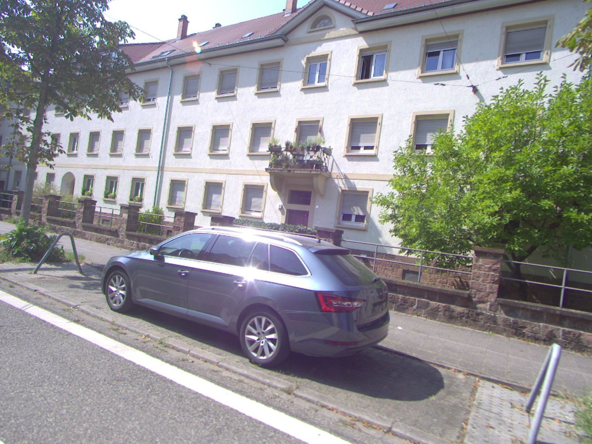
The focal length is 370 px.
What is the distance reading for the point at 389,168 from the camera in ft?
48.3

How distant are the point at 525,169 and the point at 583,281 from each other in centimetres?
564

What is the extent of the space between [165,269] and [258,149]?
1386cm

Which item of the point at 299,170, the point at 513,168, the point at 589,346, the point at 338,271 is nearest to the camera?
the point at 338,271

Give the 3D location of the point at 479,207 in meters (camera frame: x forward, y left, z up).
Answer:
(9.29, -4.63, 0.36)

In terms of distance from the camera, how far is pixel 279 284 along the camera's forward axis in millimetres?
4155

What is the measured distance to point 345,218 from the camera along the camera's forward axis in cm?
1567

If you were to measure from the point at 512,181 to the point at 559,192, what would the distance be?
1.03 meters

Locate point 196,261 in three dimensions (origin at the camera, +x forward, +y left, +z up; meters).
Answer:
(4.86, 1.34, -0.51)

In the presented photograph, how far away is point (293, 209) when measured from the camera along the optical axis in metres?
16.8

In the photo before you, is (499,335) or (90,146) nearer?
(499,335)

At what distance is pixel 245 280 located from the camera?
4.34 metres

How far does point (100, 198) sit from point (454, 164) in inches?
887

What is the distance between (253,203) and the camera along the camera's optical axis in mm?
18165

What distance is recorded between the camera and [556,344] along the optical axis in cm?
661

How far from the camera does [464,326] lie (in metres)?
7.35

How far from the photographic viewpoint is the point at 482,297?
7299 mm

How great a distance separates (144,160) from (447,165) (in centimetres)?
1808

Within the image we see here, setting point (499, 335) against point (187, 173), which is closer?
point (499, 335)

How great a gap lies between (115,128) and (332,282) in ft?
81.1

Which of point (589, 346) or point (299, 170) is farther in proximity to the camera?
point (299, 170)

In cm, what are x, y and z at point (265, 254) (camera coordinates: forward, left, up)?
(444, 38, -37)

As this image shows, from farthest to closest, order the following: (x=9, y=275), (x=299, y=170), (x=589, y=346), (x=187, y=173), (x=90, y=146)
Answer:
1. (x=90, y=146)
2. (x=187, y=173)
3. (x=299, y=170)
4. (x=9, y=275)
5. (x=589, y=346)
